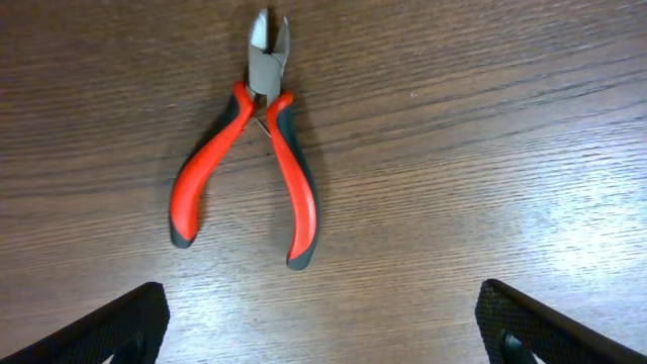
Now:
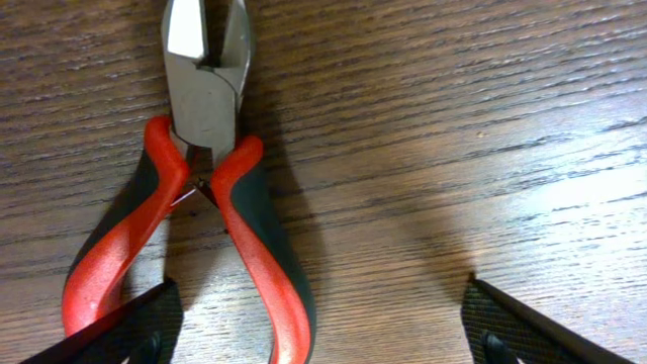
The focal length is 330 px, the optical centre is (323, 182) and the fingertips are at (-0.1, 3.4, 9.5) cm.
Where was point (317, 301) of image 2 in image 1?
[321, 205]
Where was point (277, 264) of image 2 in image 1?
[298, 166]
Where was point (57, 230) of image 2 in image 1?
[170, 153]
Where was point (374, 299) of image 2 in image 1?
[357, 206]
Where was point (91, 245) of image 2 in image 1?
[196, 153]
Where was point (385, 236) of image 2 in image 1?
[362, 159]
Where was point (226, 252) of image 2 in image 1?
[266, 170]
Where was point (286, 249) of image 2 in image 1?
[303, 161]
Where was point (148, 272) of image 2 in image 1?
[217, 183]
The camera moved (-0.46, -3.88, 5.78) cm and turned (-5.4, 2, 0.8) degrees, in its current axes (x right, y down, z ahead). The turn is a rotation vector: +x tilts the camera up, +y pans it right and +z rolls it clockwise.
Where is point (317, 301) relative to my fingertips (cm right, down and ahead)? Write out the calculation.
In image 1: (321, 205)
Lens distortion: small
Corrected for the turn = (321, 205) rotated by (5.4, -2, -0.8) degrees = (310, 174)
Parallax in y = 174 − 301 = -127 px
Pixels from centre = 174 − 182 = -8 px
Depth = (focal length × move down − pixels from centre × move ahead) ÷ parallax = (330 × (-3.88) − (-8) × 5.78) ÷ (-127) = (-1280.4 − (-46.24)) ÷ (-127) = -1234.16 ÷ (-127) = 9.7 cm
Right of the camera = (x − centre x) × depth ÷ focal length = (317 − 323) × 9.7 ÷ 330 = -0.2 cm
Down from the camera = (y − centre y) × depth ÷ focal length = (301 − 182) × 9.7 ÷ 330 = 3.5 cm
Offset = (right, down, depth) − fingertips = (-0.2, 3.5, 9.7) − (-0.1, 3.4, 9.5) = (-0.1, 0.1, 0.2) cm
Between the fingers? yes
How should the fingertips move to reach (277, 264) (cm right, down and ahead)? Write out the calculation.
In image 1: (298, 166)
Lens distortion: small
Corrected for the turn = (298, 166) rotated by (5.4, -2, -0.8) degrees = (286, 135)
Parallax in y = 135 − 264 = -129 px
Pixels from centre = 135 − 182 = -47 px
Depth = (focal length × move down − pixels from centre × move ahead) ÷ parallax = (330 × (-3.88) − (-47) × 5.78) ÷ (-129) = (-1280.4 − (-271.66)) ÷ (-129) = -1008.74 ÷ (-129) = 7.8 cm
Right of the camera = (x − centre x) × depth ÷ focal length = (277 − 323) × 7.8 ÷ 330 = -1.1 cm
Down from the camera = (y − centre y) × depth ÷ focal length = (264 − 182) × 7.8 ÷ 330 = 1.9 cm
Offset = (right, down, depth) − fingertips = (-1.1, 1.9, 7.8) − (-0.1, 3.4, 9.5) = (-1.0, -1.5, -1.7) cm
Between the fingers? no
